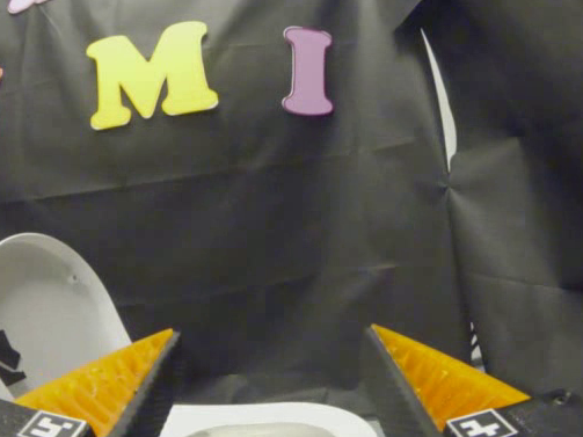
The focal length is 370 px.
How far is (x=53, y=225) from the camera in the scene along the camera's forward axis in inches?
38.44

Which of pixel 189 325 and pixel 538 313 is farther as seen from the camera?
pixel 189 325

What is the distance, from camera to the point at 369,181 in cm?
110.3

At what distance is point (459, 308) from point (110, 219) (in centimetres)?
109.8

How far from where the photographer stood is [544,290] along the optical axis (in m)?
0.640

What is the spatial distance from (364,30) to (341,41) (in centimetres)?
8.7

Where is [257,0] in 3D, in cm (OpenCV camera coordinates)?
(-10.0, -78.3, 98.3)

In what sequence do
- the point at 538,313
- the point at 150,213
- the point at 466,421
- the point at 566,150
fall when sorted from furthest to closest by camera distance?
the point at 150,213 → the point at 538,313 → the point at 566,150 → the point at 466,421

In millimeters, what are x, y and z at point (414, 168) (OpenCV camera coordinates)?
(356, -160, 1031)

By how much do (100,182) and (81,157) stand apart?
107 mm

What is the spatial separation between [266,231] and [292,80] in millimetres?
521

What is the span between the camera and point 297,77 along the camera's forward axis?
40.61 inches

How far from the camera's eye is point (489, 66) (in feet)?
2.184

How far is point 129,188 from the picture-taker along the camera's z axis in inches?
39.85

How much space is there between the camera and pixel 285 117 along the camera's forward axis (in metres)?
1.052

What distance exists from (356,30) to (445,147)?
0.506 metres

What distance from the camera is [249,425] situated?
50.7 cm

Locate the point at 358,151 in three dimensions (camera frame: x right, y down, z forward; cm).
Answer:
(20.3, -22.9, 109.3)

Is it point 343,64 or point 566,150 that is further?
point 343,64

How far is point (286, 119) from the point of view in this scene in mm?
1053

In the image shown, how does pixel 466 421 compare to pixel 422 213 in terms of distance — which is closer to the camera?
pixel 466 421

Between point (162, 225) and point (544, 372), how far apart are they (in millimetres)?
1098

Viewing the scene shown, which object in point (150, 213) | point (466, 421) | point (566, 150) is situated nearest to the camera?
point (466, 421)
